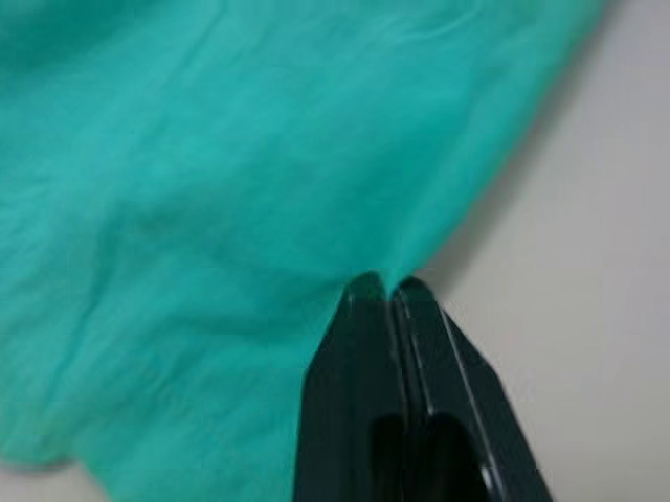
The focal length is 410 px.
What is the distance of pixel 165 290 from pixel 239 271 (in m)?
0.022

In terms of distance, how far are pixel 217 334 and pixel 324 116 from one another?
0.195 ft

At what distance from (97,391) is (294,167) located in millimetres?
77

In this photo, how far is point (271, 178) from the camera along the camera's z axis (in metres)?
0.101

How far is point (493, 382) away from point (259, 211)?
0.064m

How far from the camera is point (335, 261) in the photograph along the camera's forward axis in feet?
0.317

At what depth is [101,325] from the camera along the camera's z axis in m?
0.111

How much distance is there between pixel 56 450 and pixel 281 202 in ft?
0.293

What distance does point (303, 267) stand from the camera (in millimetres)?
97

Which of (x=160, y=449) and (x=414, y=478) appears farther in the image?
(x=160, y=449)

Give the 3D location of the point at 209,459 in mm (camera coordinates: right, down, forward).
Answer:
(-29, 49, 96)

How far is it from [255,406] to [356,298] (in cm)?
4.0

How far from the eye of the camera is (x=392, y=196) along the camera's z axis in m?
0.095

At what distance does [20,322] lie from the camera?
118 millimetres

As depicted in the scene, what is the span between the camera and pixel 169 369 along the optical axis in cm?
10.2

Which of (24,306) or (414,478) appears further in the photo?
(24,306)

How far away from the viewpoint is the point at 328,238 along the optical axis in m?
0.097

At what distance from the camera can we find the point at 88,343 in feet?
0.362

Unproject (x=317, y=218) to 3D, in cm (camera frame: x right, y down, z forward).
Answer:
(-0.4, -0.8, 9.8)

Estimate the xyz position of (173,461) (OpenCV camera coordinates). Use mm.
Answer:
(-39, 51, 98)
